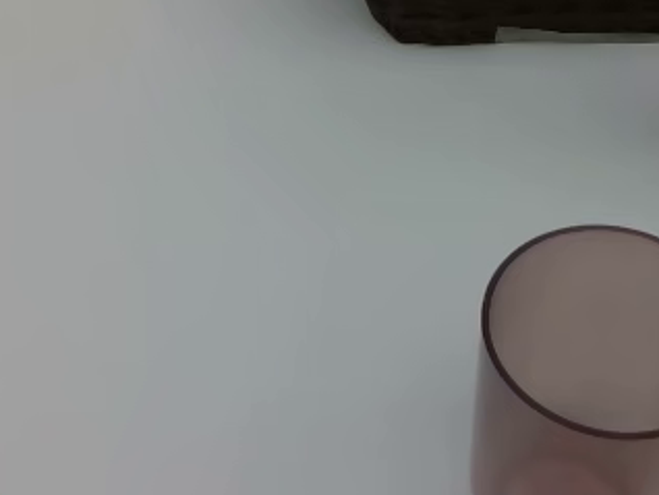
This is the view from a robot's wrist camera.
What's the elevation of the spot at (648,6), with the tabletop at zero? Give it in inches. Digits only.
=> 1.0
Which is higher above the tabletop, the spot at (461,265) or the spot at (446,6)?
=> spot at (446,6)
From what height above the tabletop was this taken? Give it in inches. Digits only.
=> 14.0
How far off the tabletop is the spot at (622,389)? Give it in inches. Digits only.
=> 1.1
